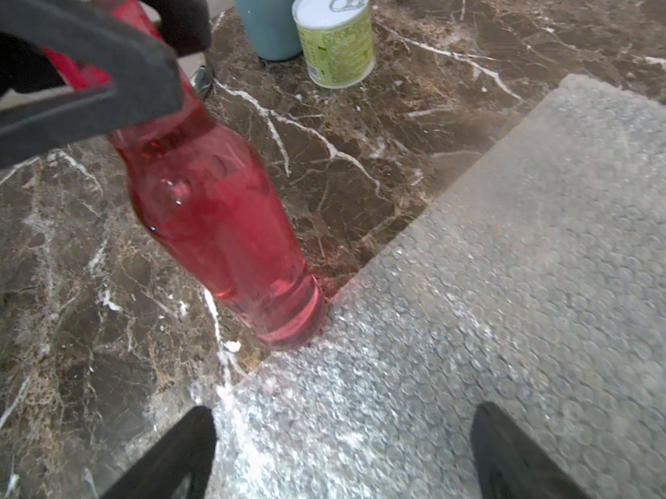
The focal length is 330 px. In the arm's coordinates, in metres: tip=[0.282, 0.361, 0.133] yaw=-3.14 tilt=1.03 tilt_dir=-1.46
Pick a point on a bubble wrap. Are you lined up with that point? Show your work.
Bubble wrap: pixel (586, 272)
Where the gripper would land if it went straight down: (377, 437)
Error right in the image ≈ 0.144 m
Error up in the image ≈ 0.092 m
Image right, in the arm's axes = (cos(yaw), sin(yaw)) = (cos(-3.14), sin(-3.14)) = (-1.000, -0.002)
Image up, in the arm's axes = (-sin(yaw), cos(yaw)) = (0.002, -1.000)
Move = error right × image right + error up × image up = 0.144 × (-1.000, -0.002) + 0.092 × (0.002, -1.000) = (-0.144, -0.092) m
Goal = tip + move = (0.282, 0.361) + (-0.144, -0.092) = (0.138, 0.269) m
Distance to move = √((-0.144)² + (-0.092)²) = 0.171 m
Lined up (within 0.02 m)? 0.171 ≥ 0.02, so no
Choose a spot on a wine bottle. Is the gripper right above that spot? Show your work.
Wine bottle: pixel (210, 216)
Where the gripper would land if it went straight down: (377, 437)
Error right in the image ≈ -0.049 m
Error up in the image ≈ 0.062 m
Image right, in the arm's axes = (cos(yaw), sin(yaw)) = (cos(-3.14), sin(-3.14)) = (-1.000, -0.002)
Image up, in the arm's axes = (-sin(yaw), cos(yaw)) = (0.002, -1.000)
Move = error right × image right + error up × image up = -0.049 × (-1.000, -0.002) + 0.062 × (0.002, -1.000) = (0.049, -0.062) m
Goal = tip + move = (0.282, 0.361) + (0.049, -0.062) = (0.331, 0.299) m
Distance to move = √(0.049² + (-0.062)²) = 0.079 m
Lined up (within 0.02 m)? 0.079 ≥ 0.02, so no
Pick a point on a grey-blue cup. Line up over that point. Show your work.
Grey-blue cup: pixel (266, 7)
Where the gripper would land if it went straight down: (377, 437)
Error right in the image ≈ -0.091 m
Error up in the image ≈ 0.345 m
Image right, in the arm's axes = (cos(yaw), sin(yaw)) = (cos(-3.14), sin(-3.14)) = (-1.000, -0.002)
Image up, in the arm's axes = (-sin(yaw), cos(yaw)) = (0.002, -1.000)
Move = error right × image right + error up × image up = -0.091 × (-1.000, -0.002) + 0.345 × (0.002, -1.000) = (0.092, -0.345) m
Goal = tip + move = (0.282, 0.361) + (0.092, -0.345) = (0.374, 0.016) m
Distance to move = √(0.092² + (-0.345)²) = 0.357 m
Lined up already (within 0.02 m)? 0.357 ≥ 0.02, so no
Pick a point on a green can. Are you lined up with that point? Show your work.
Green can: pixel (335, 34)
Where the gripper would land if it went straight down: (377, 437)
Error right in the image ≈ -0.022 m
Error up in the image ≈ 0.295 m
Image right, in the arm's axes = (cos(yaw), sin(yaw)) = (cos(-3.14), sin(-3.14)) = (-1.000, -0.002)
Image up, in the arm's axes = (-sin(yaw), cos(yaw)) = (0.002, -1.000)
Move = error right × image right + error up × image up = -0.022 × (-1.000, -0.002) + 0.295 × (0.002, -1.000) = (0.023, -0.295) m
Goal = tip + move = (0.282, 0.361) + (0.023, -0.295) = (0.305, 0.066) m
Distance to move = √(0.023² + (-0.295)²) = 0.296 m
Lined up (within 0.02 m)? 0.296 ≥ 0.02, so no
